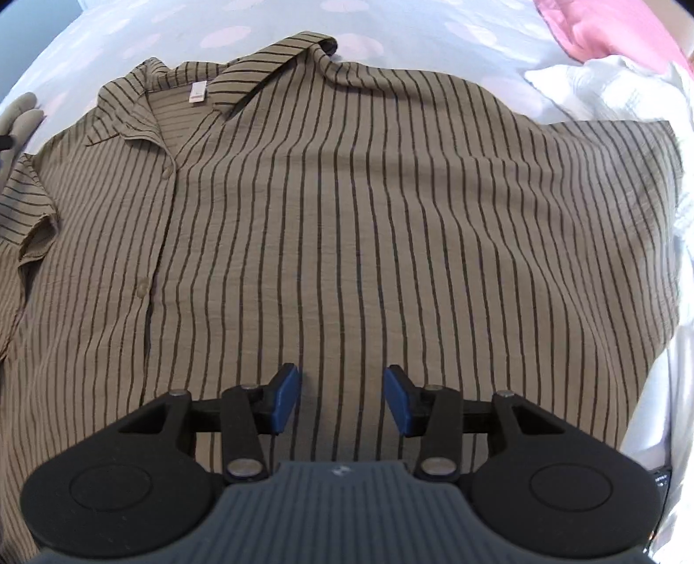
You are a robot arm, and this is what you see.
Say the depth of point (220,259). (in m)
0.20 metres.
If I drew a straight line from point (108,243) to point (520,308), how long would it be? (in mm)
308 millimetres.
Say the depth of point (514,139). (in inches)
9 inches.
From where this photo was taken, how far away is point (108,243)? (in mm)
209 millimetres.
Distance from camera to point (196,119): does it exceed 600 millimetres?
No.
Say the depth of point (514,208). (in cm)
22 centimetres.
